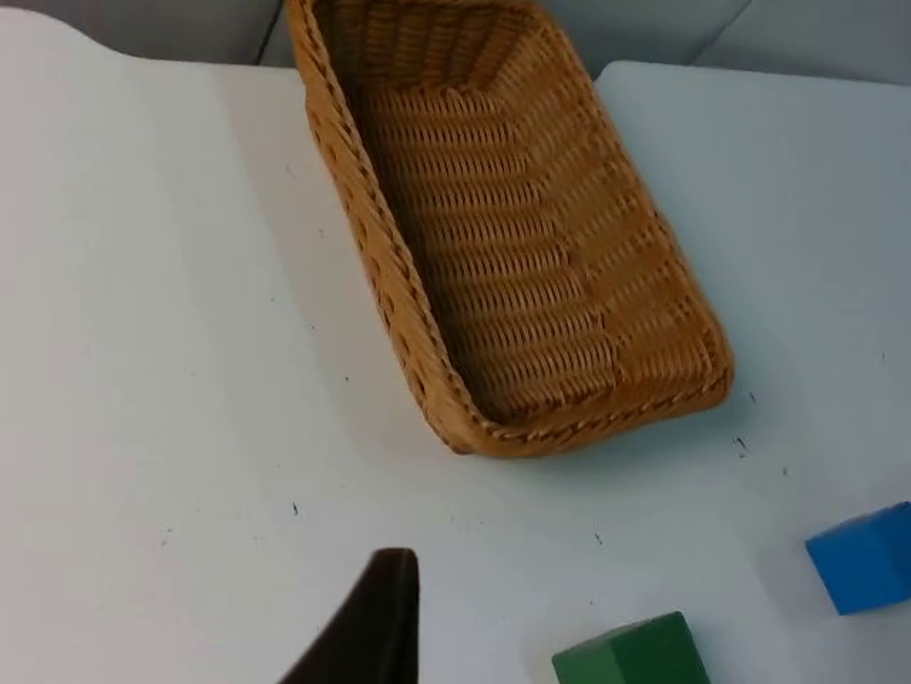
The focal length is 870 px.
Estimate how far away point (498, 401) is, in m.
0.492
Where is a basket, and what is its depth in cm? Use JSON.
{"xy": [513, 242], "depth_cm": 55.5}
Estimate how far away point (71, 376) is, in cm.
39.9
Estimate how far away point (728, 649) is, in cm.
49.7
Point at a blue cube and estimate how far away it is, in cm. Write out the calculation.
Position in the image: (867, 557)
Opposite edges: (855, 518), (884, 606)
Apparent size = √((884 - 855)² + (606 - 518)²) = 93 px
Real size ≈ 5.4 cm
Depth = focal length · real size / apparent size = 870 · 5.4 / 93 = 50.5 cm
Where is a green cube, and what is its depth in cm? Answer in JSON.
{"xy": [634, 657], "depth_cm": 40.6}
